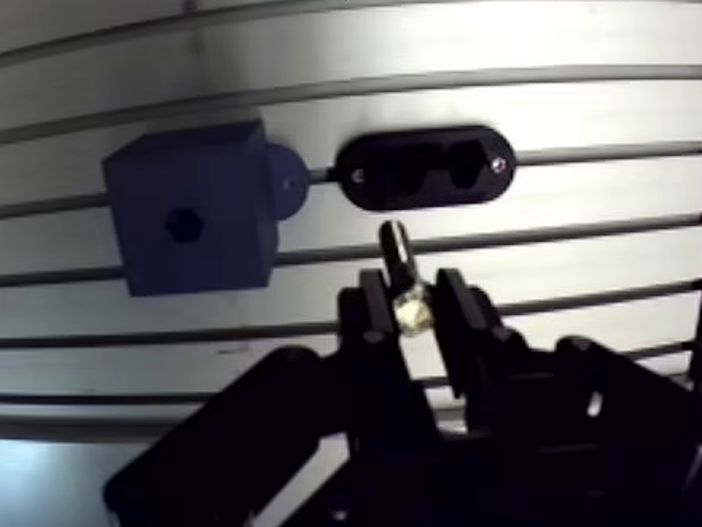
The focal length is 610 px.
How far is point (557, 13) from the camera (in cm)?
31.0
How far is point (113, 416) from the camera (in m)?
0.423
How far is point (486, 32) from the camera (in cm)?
31.7
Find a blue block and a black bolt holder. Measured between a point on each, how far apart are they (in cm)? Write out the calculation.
Blue block: pixel (191, 212), depth ≈ 29.9 cm
Black bolt holder: pixel (425, 167), depth ≈ 33.3 cm
Difference across the image ≈ 12.6 cm
Depth difference = 33.3 - 29.9 = 3.4 cm
Straight-line distance = √(difference across the image² + depth difference²) = √(12.6² + 3.4²) = 13.1 cm
